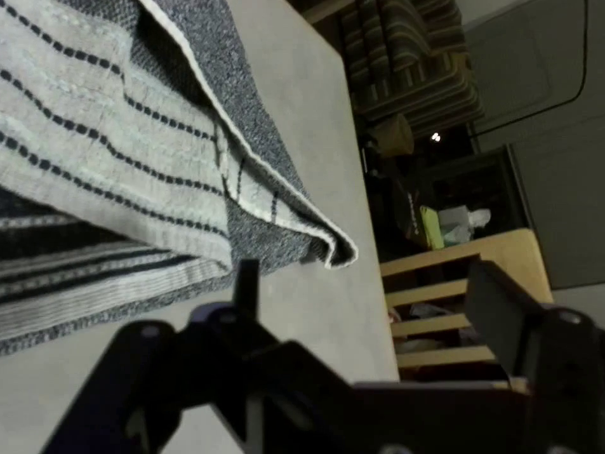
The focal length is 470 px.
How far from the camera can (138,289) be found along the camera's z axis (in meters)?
0.252

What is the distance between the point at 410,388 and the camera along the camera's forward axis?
0.321 feet

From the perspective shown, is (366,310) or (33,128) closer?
(33,128)

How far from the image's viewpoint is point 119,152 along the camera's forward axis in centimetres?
26.3

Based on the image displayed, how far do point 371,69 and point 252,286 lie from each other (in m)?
3.423

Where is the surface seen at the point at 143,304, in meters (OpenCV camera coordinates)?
(-0.090, 0.044, 0.259)

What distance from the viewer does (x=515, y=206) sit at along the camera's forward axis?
3.833 metres

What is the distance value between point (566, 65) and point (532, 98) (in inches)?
13.08

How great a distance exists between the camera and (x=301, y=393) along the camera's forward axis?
0.279ft

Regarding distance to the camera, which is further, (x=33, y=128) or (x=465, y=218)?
(x=465, y=218)

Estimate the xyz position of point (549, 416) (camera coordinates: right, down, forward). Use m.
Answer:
(0.041, 0.031, 0.079)

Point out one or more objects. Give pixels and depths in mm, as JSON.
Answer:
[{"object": "light grey table", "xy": [307, 328], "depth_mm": 409}, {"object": "towel", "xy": [66, 164], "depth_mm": 229}]

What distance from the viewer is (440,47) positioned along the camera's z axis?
4.057 meters

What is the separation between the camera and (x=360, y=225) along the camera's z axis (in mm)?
569

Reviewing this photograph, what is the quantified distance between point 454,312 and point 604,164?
3.322 meters

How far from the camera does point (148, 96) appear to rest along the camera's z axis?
11.73 inches

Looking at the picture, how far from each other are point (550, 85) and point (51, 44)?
4337mm

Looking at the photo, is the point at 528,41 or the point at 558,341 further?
the point at 528,41
